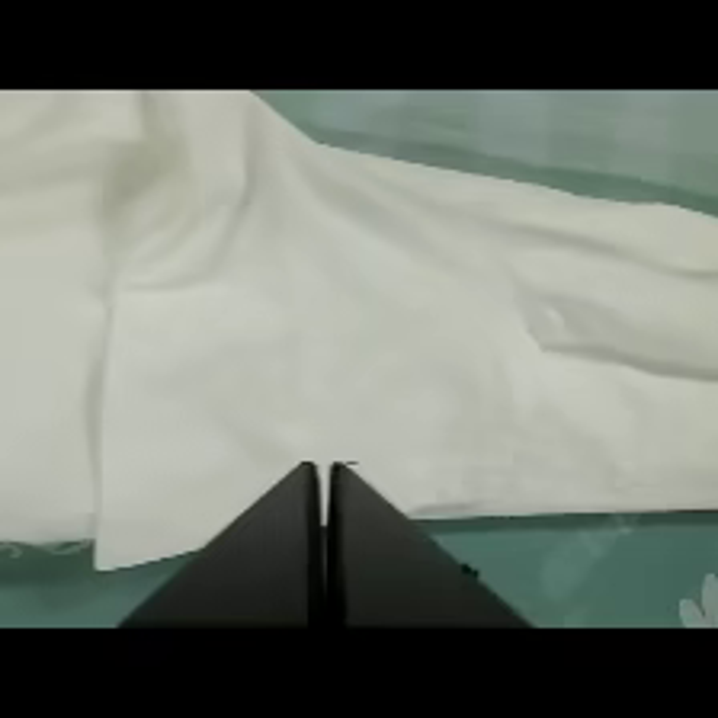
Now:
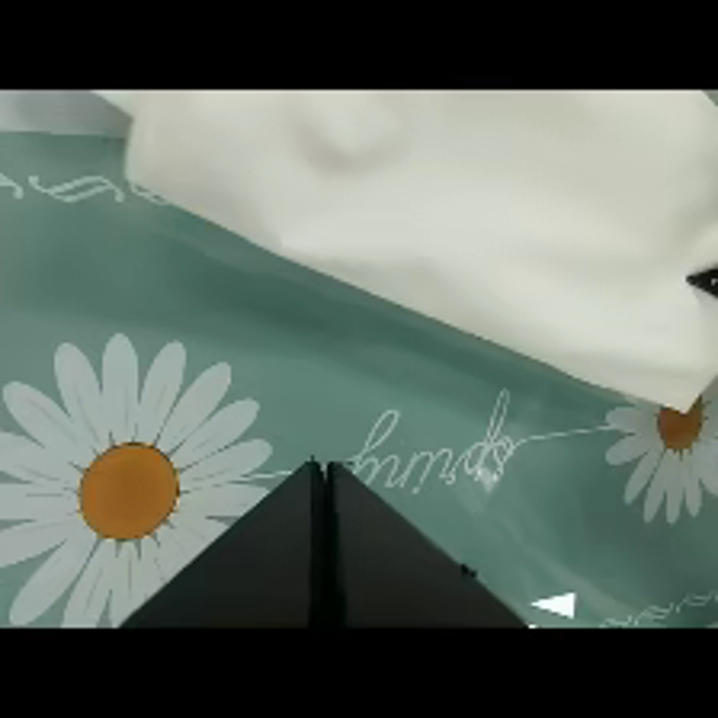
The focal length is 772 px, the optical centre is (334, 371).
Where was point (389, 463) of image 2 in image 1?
out of view
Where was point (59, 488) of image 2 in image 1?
out of view
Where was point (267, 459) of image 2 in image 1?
out of view
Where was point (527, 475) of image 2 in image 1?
out of view
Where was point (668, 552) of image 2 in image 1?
out of view
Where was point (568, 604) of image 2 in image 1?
out of view
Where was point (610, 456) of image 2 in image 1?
out of view
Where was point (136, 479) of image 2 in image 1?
out of view
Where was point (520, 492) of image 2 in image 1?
out of view
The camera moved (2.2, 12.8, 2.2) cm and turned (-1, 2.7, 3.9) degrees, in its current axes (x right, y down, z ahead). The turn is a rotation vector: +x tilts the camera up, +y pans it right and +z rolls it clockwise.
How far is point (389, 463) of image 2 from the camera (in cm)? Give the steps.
Same point in image 1: out of view, so can't triangulate
Estimated depth ≈ 35.0 cm
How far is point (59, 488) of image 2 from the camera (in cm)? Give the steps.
Same point in image 1: out of view, so can't triangulate
Estimated depth ≈ 28.1 cm
